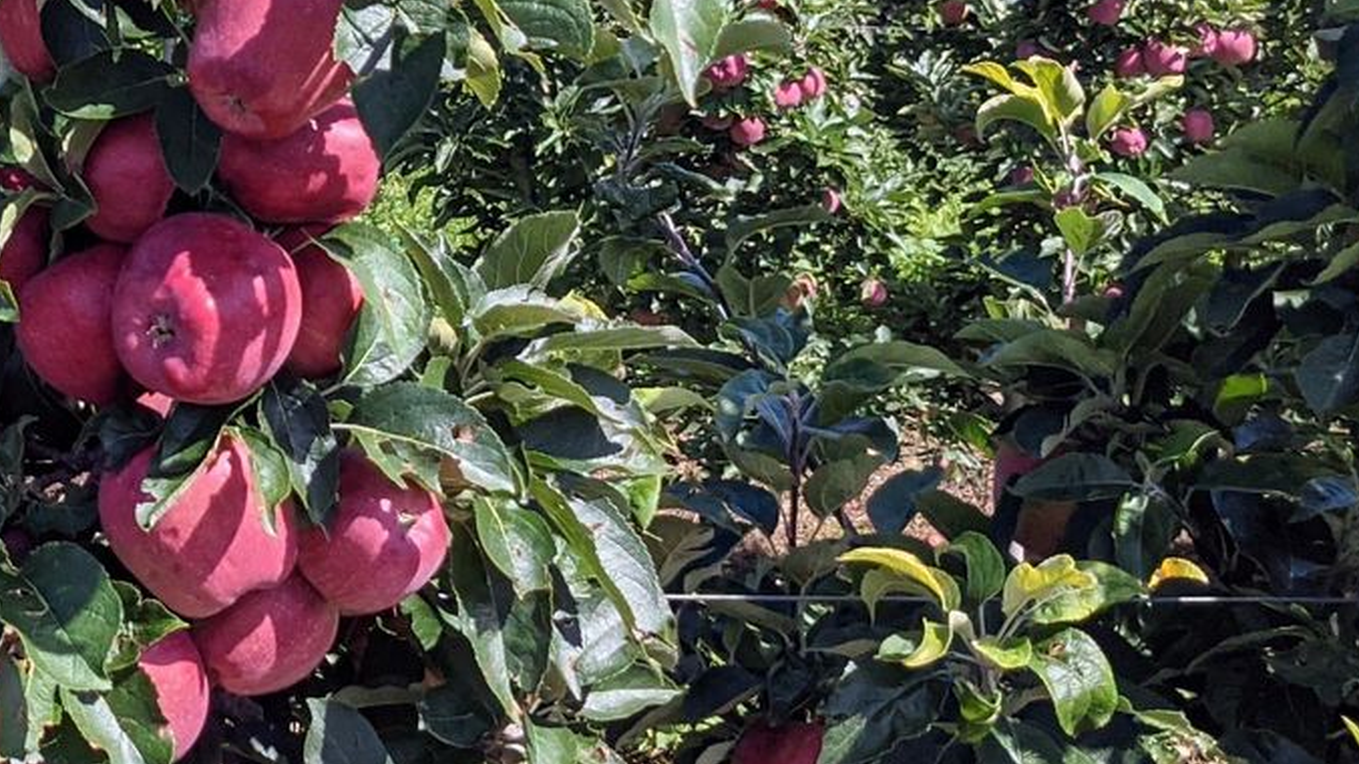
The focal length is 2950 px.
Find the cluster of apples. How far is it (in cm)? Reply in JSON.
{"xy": [210, 350], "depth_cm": 118.6}
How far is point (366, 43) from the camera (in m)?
1.14
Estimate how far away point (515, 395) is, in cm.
131.4
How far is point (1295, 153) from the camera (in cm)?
144.2
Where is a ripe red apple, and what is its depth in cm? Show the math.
Position in the image: (200, 531)
Endpoints: (99, 509), (298, 555)
Size in pixels = √((298 − 99)² + (555 − 509)²) = 204 px
Physical size ≈ 8.5 cm
Distance from the camera = focal length × physical size ÷ size in pixels = 2950 × 8.5 ÷ 204 = 122.9 cm
